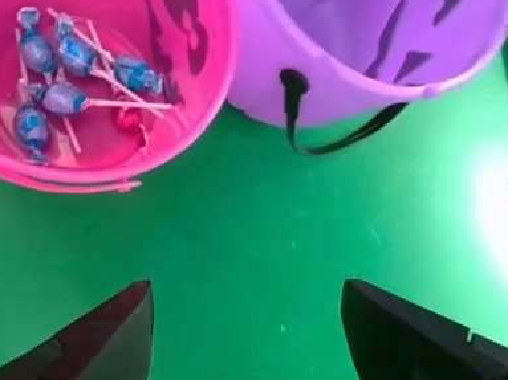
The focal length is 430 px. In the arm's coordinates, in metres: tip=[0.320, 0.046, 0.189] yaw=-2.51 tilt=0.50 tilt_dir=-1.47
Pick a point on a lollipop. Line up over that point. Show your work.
Lollipop: at (35, 47)
Going straight down, the gripper lands at: (152, 271)
Error right in the image: about -0.077 m
Error up in the image: about 0.139 m
Image right, in the arm's axes = (cos(yaw), sin(yaw)) = (cos(-2.51), sin(-2.51)) = (-0.807, -0.590)
Image up, in the arm's axes = (-sin(yaw), cos(yaw)) = (0.590, -0.807)
Move = error right * image right + error up * image up = -0.077 * (-0.807, -0.590) + 0.139 * (0.590, -0.807) = (0.144, -0.067) m
Target = tip + move = (0.320, 0.046) + (0.144, -0.067) = (0.464, -0.021) m
Length of the move = sqrt(0.144^2 + (-0.067)^2) = 0.159 m
Lined up to begin with (within 0.02 m)? 0.159 >= 0.02, so no
